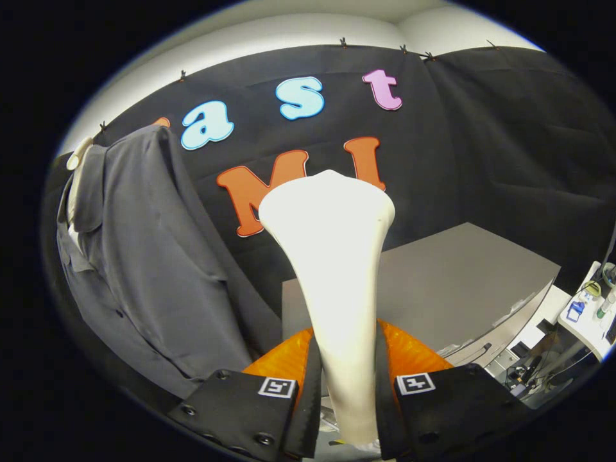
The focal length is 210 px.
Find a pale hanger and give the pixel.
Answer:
[79,154]

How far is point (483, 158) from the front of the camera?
76.9cm

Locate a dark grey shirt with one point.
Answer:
(149, 257)

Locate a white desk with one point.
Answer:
(591,314)

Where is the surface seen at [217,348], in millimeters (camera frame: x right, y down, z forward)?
(-140, 185, 236)

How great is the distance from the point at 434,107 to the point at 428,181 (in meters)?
0.553

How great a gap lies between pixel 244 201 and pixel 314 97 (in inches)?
24.36

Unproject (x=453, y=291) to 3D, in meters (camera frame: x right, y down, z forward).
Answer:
(0.246, 0.121, 0.284)

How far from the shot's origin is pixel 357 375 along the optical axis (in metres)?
0.096

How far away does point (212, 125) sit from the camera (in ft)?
2.414

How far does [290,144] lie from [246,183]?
0.264 m

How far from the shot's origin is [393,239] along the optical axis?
107.0 cm

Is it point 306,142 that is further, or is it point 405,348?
point 306,142

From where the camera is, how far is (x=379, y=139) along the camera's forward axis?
892mm

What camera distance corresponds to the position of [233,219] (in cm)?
88.0

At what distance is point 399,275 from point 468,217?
101.8 centimetres

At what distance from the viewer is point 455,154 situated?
93.7cm

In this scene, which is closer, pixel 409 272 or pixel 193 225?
pixel 193 225

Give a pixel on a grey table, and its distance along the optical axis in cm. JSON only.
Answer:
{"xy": [463, 282], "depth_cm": 29.3}

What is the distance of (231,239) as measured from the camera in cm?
90.6

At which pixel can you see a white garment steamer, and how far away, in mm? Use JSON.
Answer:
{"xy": [335, 270], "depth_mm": 116}

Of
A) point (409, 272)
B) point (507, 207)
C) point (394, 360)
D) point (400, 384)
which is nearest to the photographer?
point (400, 384)
